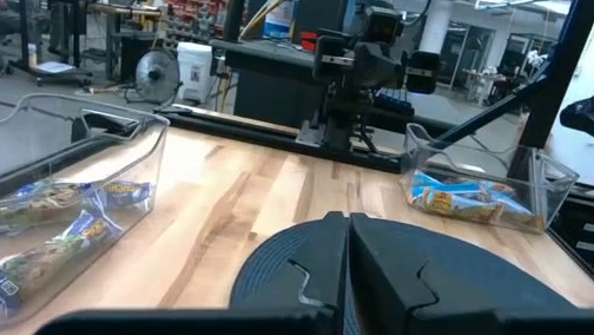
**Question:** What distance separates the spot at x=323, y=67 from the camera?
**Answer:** Around 28.8 inches

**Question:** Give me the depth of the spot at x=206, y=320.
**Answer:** Around 1.4 inches

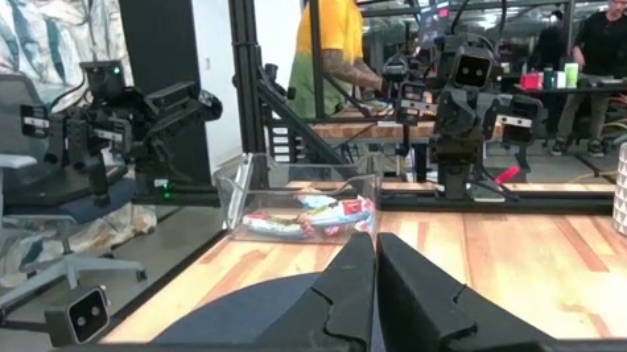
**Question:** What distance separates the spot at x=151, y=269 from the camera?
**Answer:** Around 98.6 inches

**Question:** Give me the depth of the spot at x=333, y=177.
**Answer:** Around 29.6 inches

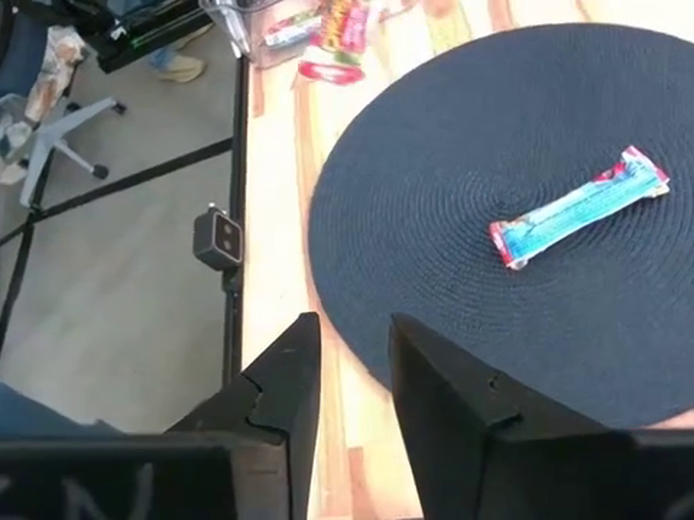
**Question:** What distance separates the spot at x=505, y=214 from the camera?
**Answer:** Around 15.7 inches

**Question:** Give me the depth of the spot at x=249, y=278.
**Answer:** Around 18.5 inches

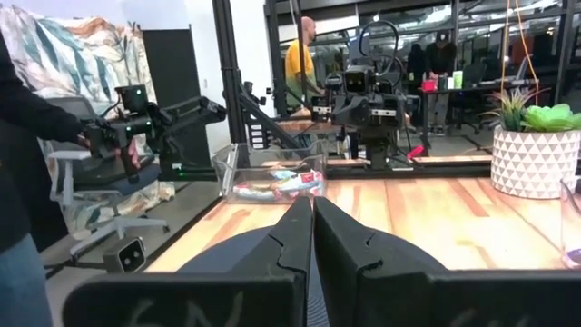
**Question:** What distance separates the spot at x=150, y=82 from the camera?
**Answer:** Around 121.3 inches

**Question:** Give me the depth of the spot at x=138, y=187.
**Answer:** Around 81.6 inches

